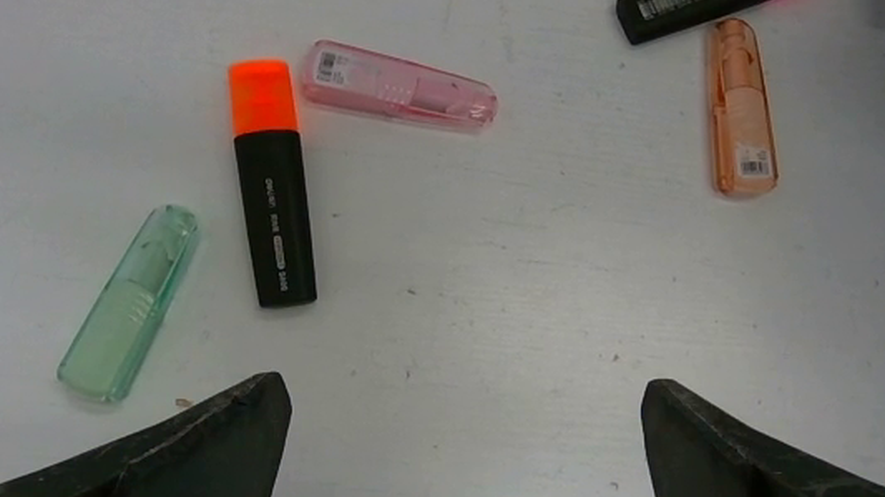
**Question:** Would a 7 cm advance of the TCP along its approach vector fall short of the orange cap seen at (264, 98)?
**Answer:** yes

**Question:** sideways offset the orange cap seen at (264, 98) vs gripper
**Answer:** left: 9 cm

